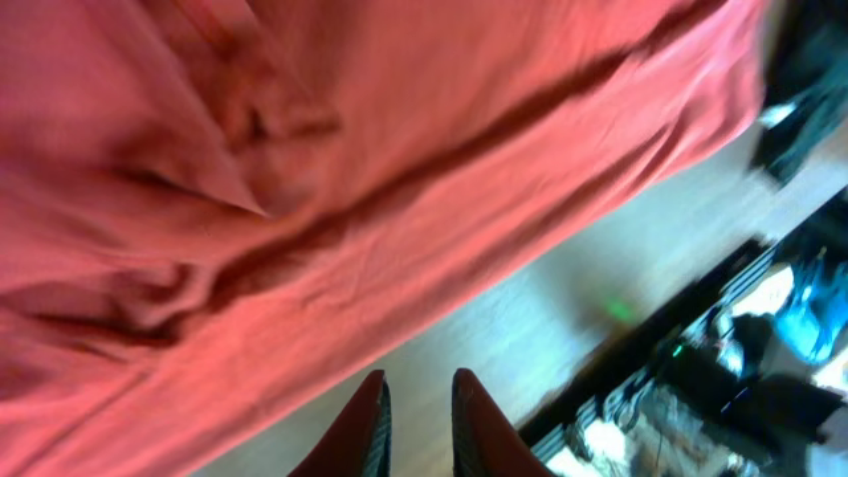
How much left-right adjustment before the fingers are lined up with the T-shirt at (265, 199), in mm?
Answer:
Left by 68 millimetres
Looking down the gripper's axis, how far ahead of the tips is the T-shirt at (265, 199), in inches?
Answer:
About 4.1 inches
